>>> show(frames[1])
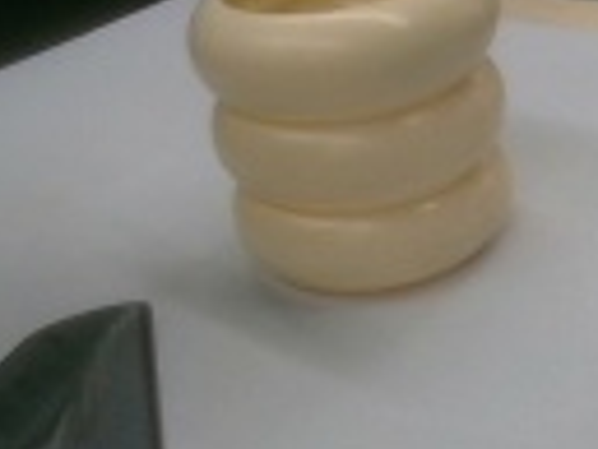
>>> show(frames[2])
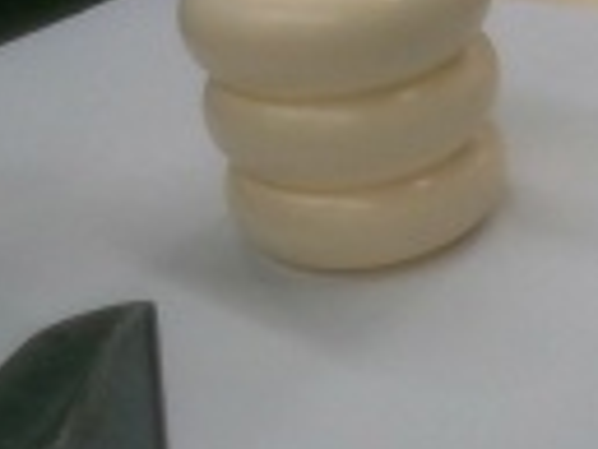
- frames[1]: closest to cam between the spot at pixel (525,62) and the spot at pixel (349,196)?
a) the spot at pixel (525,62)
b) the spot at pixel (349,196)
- b) the spot at pixel (349,196)
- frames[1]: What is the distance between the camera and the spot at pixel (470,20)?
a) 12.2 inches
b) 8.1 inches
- a) 12.2 inches
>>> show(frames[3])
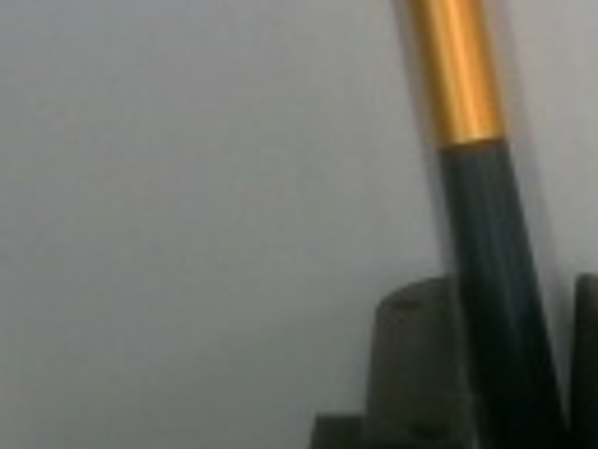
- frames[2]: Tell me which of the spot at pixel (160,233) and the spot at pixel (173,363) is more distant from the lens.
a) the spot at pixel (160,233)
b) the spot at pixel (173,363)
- a) the spot at pixel (160,233)
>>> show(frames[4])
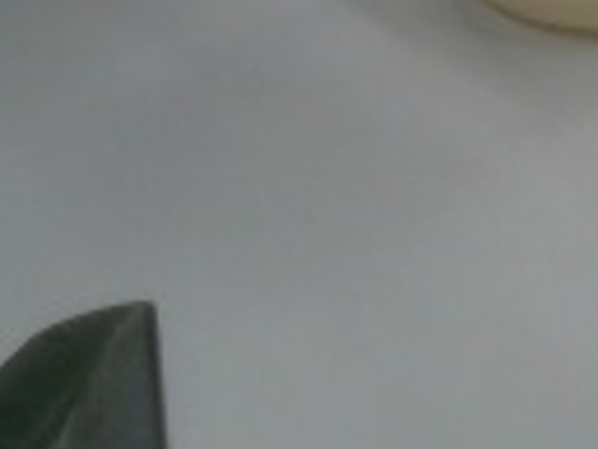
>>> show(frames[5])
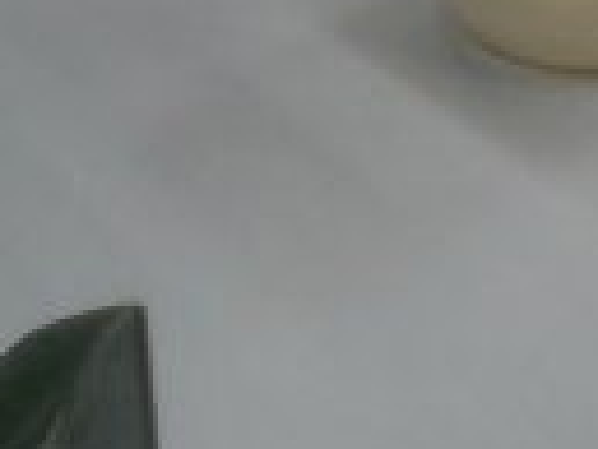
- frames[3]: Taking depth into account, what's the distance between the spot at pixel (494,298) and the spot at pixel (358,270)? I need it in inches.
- 0.9 inches
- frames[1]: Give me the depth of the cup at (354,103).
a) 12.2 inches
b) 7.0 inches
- a) 12.2 inches
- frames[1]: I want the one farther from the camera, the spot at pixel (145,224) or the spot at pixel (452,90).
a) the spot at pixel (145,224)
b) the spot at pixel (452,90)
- a) the spot at pixel (145,224)
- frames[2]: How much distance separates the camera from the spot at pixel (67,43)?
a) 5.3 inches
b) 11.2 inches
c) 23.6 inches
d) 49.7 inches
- c) 23.6 inches
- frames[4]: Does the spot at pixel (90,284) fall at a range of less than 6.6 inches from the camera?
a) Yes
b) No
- b) No
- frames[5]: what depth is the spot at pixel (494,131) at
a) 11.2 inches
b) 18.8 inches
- a) 11.2 inches
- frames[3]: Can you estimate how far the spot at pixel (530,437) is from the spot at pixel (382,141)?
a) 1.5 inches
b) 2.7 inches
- a) 1.5 inches
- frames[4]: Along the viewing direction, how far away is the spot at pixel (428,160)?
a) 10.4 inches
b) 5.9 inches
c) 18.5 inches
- a) 10.4 inches
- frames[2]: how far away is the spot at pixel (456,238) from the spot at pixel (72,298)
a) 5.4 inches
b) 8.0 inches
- a) 5.4 inches
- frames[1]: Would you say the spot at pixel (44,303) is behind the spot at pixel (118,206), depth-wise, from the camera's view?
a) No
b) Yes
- a) No
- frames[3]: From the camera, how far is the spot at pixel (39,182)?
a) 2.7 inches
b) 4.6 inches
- b) 4.6 inches
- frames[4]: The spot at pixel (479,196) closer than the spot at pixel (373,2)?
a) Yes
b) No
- a) Yes
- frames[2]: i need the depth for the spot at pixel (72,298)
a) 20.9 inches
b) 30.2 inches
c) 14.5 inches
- c) 14.5 inches
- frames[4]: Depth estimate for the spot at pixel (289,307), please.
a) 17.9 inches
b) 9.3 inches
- b) 9.3 inches
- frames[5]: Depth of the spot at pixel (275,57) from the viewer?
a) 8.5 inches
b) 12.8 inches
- b) 12.8 inches
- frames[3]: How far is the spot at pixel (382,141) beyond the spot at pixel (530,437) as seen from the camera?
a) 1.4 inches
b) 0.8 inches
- b) 0.8 inches
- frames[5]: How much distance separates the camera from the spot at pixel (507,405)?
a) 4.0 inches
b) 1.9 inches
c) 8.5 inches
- c) 8.5 inches
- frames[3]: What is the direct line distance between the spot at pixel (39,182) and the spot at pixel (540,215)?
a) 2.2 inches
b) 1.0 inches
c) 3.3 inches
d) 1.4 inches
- a) 2.2 inches
